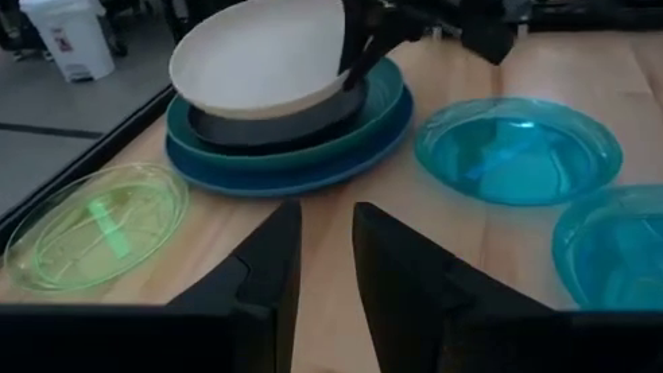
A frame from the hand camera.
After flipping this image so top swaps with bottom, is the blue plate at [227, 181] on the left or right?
Left.
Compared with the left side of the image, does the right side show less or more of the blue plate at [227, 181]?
Less.
